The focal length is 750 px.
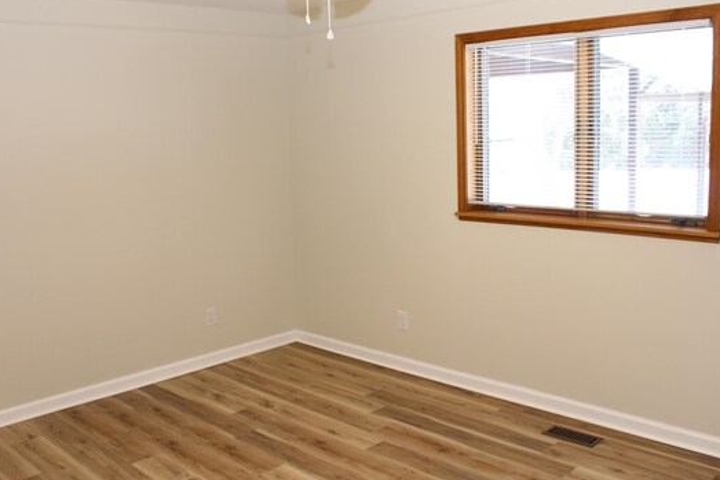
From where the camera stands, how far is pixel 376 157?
473 centimetres

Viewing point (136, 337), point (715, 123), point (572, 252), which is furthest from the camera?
point (136, 337)

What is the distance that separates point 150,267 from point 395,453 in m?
1.97

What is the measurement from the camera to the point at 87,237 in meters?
4.30

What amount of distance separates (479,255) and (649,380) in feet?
3.69

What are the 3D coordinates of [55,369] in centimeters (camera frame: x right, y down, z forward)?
(-171, 73, 422)

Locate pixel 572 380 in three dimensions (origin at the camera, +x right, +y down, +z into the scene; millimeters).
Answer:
(1110, 735, 3940)

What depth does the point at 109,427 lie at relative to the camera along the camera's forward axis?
156 inches

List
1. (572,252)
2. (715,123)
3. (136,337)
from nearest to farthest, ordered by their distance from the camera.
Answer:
(715,123), (572,252), (136,337)

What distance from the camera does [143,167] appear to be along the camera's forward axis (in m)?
4.51

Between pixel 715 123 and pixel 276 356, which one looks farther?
pixel 276 356

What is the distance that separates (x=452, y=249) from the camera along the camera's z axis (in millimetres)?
4400

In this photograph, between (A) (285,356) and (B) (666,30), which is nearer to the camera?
(B) (666,30)

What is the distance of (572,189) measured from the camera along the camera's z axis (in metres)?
3.89

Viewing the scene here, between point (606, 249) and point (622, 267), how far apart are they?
0.12 metres

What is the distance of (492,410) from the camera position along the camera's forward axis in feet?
13.3

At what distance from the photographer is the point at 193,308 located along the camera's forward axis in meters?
4.85

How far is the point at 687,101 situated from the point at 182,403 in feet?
10.1

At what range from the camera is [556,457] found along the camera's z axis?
348cm

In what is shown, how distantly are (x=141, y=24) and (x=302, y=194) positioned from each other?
1.54 metres

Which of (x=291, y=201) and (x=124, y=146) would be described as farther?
(x=291, y=201)

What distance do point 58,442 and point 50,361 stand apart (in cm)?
57

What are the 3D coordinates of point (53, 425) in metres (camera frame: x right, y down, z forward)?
(-1.64, 0.99, 4.00)
